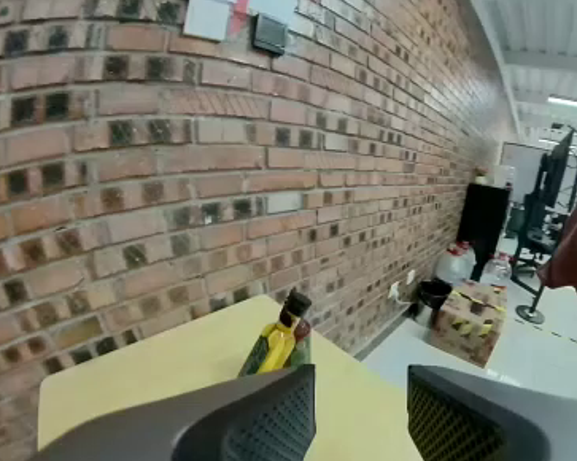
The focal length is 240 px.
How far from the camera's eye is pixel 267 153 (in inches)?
25.03

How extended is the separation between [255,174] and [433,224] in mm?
1419

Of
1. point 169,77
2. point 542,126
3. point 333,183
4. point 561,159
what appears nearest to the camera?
point 169,77

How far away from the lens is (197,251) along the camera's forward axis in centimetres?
58.9

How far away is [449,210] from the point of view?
1669 millimetres

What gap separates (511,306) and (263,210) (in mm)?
2407

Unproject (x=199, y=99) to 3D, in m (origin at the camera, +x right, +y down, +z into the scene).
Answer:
(-0.200, -0.279, 0.501)

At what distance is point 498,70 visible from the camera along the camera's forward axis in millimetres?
1838

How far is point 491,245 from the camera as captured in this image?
175.0cm

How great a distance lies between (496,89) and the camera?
1924mm

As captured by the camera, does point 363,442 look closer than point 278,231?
Yes

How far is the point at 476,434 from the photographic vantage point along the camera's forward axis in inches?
1.53

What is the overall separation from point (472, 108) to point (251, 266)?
210.4 centimetres

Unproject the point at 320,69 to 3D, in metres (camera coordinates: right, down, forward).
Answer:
(0.069, -0.476, 0.646)

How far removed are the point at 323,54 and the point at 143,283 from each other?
0.758 m

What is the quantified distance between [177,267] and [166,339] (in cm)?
17.2

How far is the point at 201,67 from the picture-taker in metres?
0.479

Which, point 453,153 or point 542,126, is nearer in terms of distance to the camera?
point 453,153

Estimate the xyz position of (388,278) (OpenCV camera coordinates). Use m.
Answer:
(0.560, 0.275, 1.257)

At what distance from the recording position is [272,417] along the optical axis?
0.068 meters

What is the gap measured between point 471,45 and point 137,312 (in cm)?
241.9

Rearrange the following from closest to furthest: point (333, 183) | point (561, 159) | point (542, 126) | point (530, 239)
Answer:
point (333, 183), point (561, 159), point (530, 239), point (542, 126)

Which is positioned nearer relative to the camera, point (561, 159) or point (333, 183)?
point (333, 183)
